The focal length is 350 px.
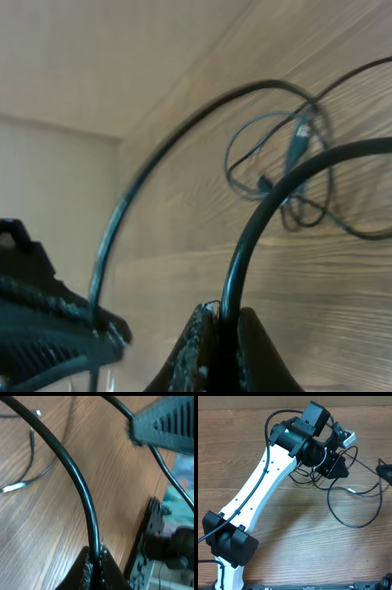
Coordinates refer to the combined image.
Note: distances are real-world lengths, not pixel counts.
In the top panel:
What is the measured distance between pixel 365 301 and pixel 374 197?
10.4 centimetres

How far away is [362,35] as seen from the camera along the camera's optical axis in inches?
14.31

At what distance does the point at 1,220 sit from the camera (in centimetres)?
22.0

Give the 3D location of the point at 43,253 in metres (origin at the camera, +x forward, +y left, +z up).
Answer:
(0.231, 0.094, -0.036)

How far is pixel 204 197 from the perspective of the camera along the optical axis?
64.0cm

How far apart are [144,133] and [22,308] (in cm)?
82.4

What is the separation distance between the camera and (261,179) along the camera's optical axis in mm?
499

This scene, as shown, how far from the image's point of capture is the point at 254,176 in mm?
514

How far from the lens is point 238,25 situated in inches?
23.11

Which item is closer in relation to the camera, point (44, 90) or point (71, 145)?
point (44, 90)

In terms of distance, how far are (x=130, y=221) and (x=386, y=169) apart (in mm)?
760

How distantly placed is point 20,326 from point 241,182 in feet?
1.36

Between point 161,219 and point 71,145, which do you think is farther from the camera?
point 71,145

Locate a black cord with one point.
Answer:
[264, 218]

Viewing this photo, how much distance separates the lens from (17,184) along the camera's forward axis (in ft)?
3.41

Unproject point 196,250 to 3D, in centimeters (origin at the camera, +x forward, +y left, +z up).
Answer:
(64.8, -0.3, -10.0)

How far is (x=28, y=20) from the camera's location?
63.0 centimetres
